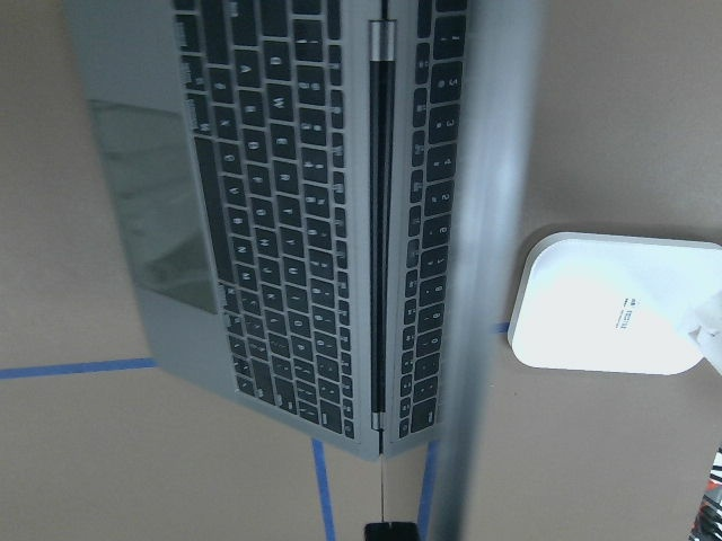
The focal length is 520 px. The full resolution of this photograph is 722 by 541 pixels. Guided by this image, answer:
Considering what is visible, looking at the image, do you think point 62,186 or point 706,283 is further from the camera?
point 706,283

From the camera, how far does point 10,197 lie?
37.5 centimetres

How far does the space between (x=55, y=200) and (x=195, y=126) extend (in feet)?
0.514

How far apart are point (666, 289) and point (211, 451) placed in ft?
1.380

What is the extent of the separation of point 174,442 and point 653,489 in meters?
0.489

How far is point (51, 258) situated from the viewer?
1.306 ft

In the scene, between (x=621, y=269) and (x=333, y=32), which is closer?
(x=333, y=32)

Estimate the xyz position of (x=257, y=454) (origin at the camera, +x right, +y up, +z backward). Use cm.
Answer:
(-9.8, -17.3, -49.8)

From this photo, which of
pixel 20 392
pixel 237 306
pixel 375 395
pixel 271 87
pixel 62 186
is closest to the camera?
pixel 271 87

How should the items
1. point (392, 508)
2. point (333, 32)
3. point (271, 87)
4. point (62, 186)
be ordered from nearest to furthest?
point (333, 32)
point (271, 87)
point (62, 186)
point (392, 508)

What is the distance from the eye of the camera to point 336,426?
344mm

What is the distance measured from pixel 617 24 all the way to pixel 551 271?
0.175 metres

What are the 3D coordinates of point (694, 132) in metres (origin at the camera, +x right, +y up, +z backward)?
(0.240, 0.101, -0.376)

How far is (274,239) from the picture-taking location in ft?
0.968

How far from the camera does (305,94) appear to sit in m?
0.244

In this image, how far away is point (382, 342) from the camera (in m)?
0.295

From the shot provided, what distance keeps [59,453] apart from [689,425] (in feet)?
1.971

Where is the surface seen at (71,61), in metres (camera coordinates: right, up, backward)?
(-0.186, 0.136, -0.336)

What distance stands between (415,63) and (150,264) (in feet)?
0.844

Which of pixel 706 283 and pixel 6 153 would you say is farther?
pixel 706 283

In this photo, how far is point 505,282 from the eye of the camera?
16.77 inches

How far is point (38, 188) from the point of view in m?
0.373

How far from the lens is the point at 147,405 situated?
46.5 cm
